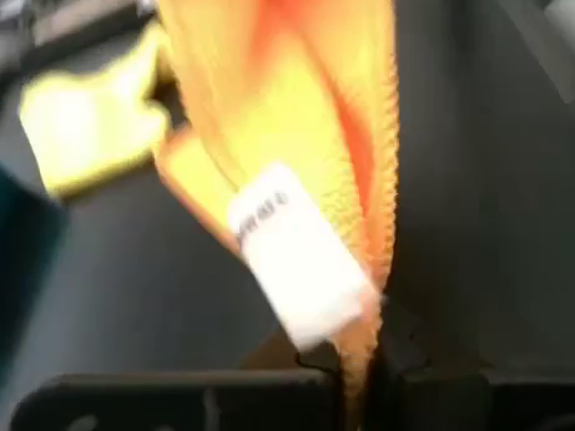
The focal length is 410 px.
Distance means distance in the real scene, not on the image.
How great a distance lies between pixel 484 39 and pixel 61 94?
0.409m

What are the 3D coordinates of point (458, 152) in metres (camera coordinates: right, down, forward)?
(0.112, -0.041, 0.259)

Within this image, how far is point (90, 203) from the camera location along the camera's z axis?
396 mm

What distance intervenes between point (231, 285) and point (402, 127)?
0.543ft

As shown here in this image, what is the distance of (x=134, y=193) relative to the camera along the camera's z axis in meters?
0.377

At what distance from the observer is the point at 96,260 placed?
0.346 metres

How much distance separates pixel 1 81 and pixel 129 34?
264 millimetres

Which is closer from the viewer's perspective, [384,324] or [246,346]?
[384,324]

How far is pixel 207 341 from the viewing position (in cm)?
25.4

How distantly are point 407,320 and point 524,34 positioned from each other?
0.311 metres

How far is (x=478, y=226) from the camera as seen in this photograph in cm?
22.4

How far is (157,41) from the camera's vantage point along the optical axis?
471 mm

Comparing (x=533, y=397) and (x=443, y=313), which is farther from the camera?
(x=443, y=313)

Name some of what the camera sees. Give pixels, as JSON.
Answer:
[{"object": "white care tag", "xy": [302, 264]}, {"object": "orange towel", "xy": [312, 106]}]

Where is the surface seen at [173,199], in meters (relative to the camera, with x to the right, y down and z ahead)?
(-0.097, -0.013, 0.350)

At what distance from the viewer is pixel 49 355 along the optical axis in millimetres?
305

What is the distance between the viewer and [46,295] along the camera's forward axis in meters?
0.345

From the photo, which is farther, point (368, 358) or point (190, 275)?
point (190, 275)
